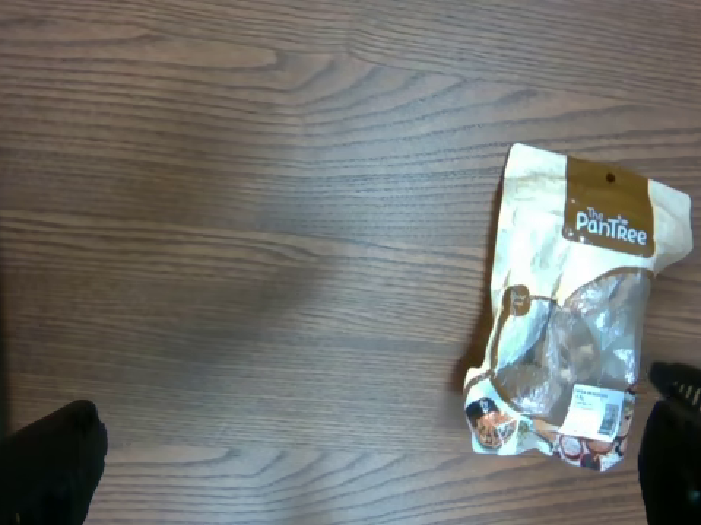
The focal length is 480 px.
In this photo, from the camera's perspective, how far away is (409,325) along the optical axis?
1.158 feet

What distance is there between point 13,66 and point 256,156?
16.1cm

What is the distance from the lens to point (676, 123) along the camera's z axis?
1.176ft

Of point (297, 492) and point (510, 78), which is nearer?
point (510, 78)

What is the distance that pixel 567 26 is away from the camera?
13.31 inches

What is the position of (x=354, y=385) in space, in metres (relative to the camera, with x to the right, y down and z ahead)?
(0.003, 0.092, 0.354)

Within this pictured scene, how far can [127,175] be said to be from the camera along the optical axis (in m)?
0.31

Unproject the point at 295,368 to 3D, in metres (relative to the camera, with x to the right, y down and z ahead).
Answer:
(-0.040, 0.077, 0.346)

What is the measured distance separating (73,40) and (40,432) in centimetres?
30.5

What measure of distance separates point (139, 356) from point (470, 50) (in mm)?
316

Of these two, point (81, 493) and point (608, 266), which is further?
point (608, 266)

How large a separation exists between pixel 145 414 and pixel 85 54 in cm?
24.7

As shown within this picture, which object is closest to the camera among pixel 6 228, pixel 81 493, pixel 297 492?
pixel 81 493

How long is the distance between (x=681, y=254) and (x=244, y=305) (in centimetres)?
32.5

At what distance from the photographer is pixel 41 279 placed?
315 millimetres

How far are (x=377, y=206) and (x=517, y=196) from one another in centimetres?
10.1

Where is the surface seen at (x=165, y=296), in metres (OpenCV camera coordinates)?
(-0.128, 0.024, 0.327)

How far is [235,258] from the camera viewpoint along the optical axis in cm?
33.0

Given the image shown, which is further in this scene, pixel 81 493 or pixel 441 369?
pixel 441 369

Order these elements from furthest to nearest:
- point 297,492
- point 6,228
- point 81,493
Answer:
1. point 297,492
2. point 6,228
3. point 81,493

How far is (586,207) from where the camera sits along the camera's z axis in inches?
13.35

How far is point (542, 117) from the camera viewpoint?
0.34 metres

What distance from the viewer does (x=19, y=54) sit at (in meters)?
0.30
